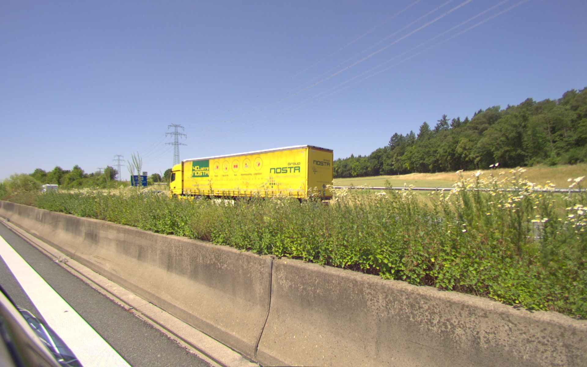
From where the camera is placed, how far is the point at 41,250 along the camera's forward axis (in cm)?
782

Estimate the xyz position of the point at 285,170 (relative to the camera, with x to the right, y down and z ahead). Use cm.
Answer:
(-21, -71, 1811)

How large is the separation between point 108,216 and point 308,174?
11804 mm

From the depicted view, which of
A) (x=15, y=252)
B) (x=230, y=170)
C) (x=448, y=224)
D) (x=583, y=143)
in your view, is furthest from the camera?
(x=583, y=143)

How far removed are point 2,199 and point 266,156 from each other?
1622 cm

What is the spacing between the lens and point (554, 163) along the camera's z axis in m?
77.8

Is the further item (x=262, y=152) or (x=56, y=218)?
(x=262, y=152)

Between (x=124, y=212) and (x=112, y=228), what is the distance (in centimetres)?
35

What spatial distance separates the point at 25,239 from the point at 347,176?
1348cm

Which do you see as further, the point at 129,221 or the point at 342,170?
the point at 342,170

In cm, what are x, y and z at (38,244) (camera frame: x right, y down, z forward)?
(-707, 170, 862)

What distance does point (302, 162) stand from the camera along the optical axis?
56.6ft

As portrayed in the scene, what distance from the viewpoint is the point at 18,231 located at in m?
11.2

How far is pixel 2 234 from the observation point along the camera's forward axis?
1052 centimetres

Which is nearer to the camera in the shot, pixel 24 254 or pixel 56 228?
pixel 24 254

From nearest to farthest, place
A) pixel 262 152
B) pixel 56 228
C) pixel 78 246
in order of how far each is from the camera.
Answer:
pixel 78 246
pixel 56 228
pixel 262 152

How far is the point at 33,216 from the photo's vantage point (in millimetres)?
10956

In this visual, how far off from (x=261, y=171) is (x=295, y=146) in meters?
3.21

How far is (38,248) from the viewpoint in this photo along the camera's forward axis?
8.14 meters

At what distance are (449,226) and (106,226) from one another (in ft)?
19.0

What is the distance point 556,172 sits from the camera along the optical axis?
62.7 m

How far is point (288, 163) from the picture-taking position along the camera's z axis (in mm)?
17907

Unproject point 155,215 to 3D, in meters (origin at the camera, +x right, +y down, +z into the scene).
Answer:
(-2.01, 0.48, 4.60)
